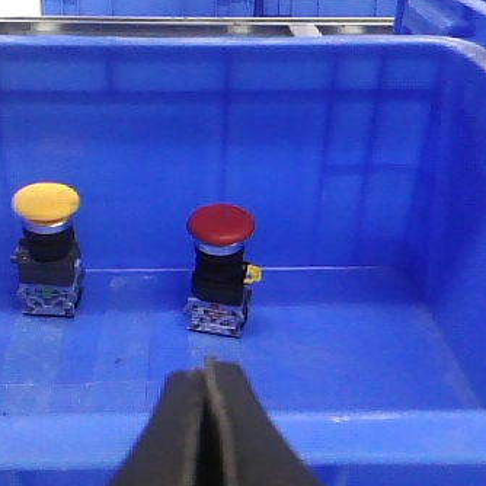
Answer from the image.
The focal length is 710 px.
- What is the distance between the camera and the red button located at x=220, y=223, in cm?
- Close to 40.6 centimeters.
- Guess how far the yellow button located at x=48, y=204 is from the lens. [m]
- Estimated at 0.414 meters.
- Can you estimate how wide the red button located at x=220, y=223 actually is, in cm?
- I'd estimate 3.7 centimeters.
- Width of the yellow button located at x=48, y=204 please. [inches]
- Probably around 1.5 inches.
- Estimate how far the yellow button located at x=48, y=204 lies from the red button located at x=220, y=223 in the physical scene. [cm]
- The distance is about 10.0 centimeters.
